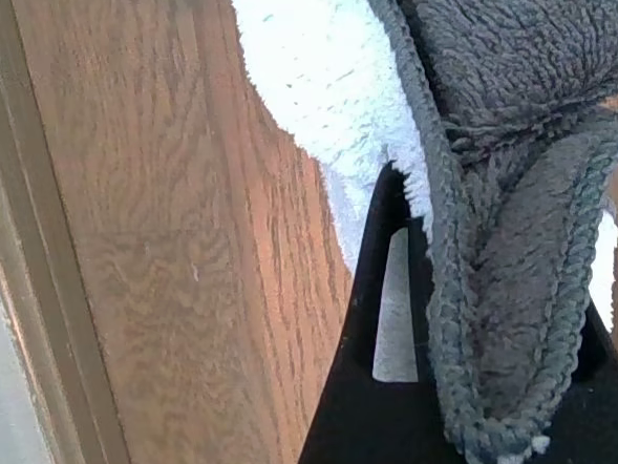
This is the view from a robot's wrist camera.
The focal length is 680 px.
The spot at pixel (211, 443) appears at a camera distance of 24.3 inches.
The spot at pixel (84, 443) is at a depth of 22.1 inches.
The z-distance from the camera to the spot at pixel (87, 192) is 20.4 inches.
The spot at pixel (137, 204) sits 20.4 inches from the camera.
